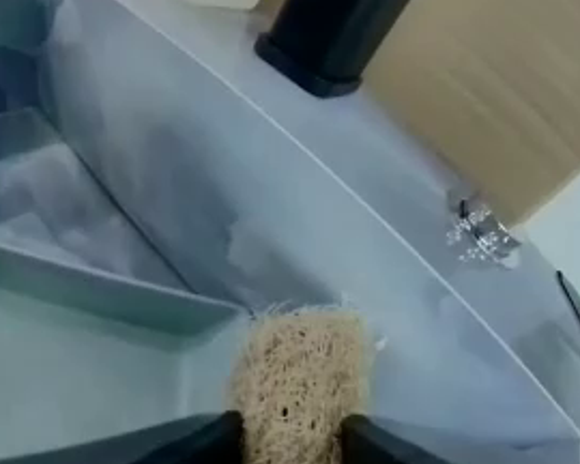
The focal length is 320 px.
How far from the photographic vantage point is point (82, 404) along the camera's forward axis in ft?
0.435

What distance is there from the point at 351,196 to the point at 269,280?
2.52 inches

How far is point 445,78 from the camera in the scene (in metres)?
0.191

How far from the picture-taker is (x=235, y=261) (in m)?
0.164

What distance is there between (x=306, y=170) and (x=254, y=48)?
8.7 centimetres

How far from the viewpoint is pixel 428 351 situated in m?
0.116

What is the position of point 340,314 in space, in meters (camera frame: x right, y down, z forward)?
(0.017, 0.028, 0.108)

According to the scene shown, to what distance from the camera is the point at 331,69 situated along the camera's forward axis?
0.148 metres

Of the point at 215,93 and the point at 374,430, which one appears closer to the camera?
the point at 374,430

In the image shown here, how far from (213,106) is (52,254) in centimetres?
14.2

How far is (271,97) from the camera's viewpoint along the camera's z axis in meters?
0.130

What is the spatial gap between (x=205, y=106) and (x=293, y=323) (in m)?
0.096

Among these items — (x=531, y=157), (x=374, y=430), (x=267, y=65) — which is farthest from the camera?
(x=531, y=157)

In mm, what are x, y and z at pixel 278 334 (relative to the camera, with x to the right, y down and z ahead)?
(-4, 34, 103)

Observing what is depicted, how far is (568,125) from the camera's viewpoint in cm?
16.0

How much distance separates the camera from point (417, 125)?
212 millimetres

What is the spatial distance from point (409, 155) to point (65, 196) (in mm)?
228

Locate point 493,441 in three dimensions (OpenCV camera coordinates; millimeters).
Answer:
(90, 91, 111)

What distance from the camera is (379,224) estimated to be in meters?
0.109

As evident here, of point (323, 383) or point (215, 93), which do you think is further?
point (215, 93)

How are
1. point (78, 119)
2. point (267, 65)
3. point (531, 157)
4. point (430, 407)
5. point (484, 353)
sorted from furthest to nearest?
point (78, 119)
point (531, 157)
point (267, 65)
point (430, 407)
point (484, 353)

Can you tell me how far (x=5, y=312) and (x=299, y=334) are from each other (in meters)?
0.163

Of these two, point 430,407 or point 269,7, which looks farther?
point 269,7
